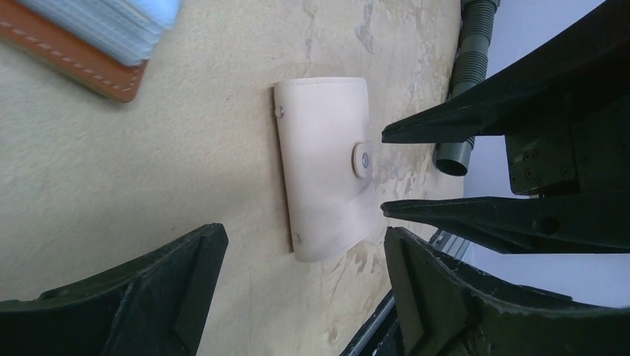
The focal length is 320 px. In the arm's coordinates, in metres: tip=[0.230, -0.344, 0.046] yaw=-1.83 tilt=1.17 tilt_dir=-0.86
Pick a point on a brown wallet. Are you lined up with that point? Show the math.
Brown wallet: at (29, 31)
Spot straight below the gripper: (246, 225)
Offset right in the image: about -0.092 m
Offset up in the image: about 0.065 m
Image right, in the arm's axes = (cos(yaw), sin(yaw)) = (cos(-1.83), sin(-1.83)) = (-0.256, -0.967)
Image up, in the arm's axes = (-sin(yaw), cos(yaw)) = (0.967, -0.256)
Move = offset right * image right + offset up * image up = -0.092 * (-0.256, -0.967) + 0.065 * (0.967, -0.256) = (0.086, 0.072) m
Goal = tip + move = (0.230, -0.344) + (0.086, 0.072) = (0.316, -0.272) m
Length of the move = sqrt(0.086^2 + 0.072^2) = 0.112 m
Lined up (within 0.02 m)? 0.112 >= 0.02, so no
